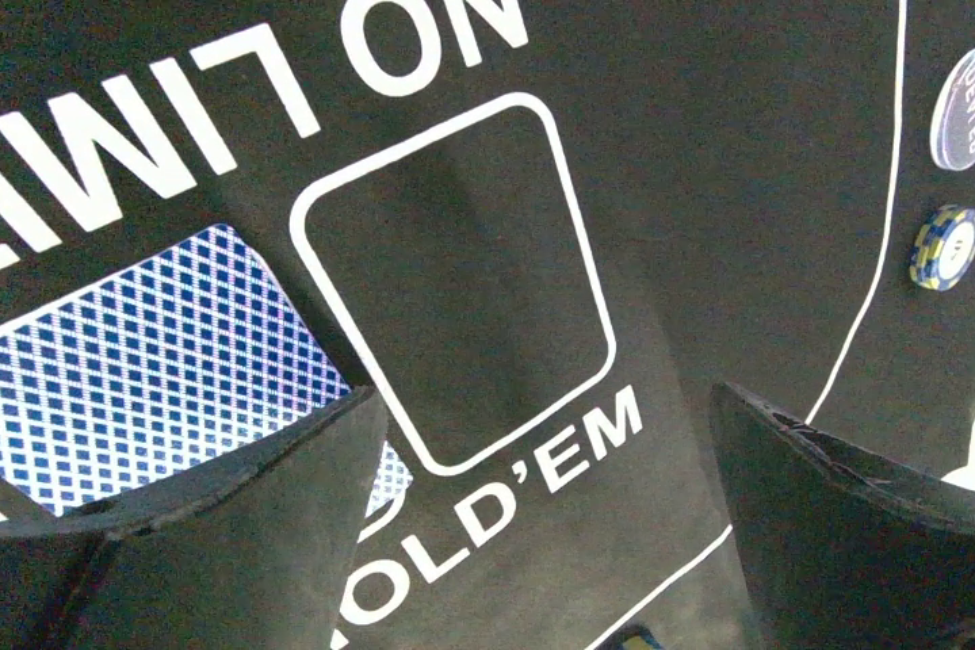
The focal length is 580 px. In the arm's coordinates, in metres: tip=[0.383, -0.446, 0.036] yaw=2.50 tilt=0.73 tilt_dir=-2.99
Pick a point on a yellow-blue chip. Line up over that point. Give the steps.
Yellow-blue chip: at (945, 244)
Spot straight below the gripper: (493, 360)
Gap right in the image ≈ 0.228 m
Gap up in the image ≈ 0.008 m
Image right, in the arm's axes = (cos(yaw), sin(yaw)) = (cos(2.50), sin(2.50)) = (-0.801, 0.598)
Image up, in the arm's axes = (-sin(yaw), cos(yaw)) = (-0.598, -0.801)
Move = gap right × image right + gap up × image up = 0.228 × (-0.801, 0.598) + 0.008 × (-0.598, -0.801) = (-0.187, 0.130) m
Goal = tip + move = (0.383, -0.446) + (-0.187, 0.130) = (0.196, -0.316) m
Distance to move = √((-0.187)² + 0.130²) = 0.228 m
Lined up before the move (within 0.02 m)? 0.228 ≥ 0.02, so no
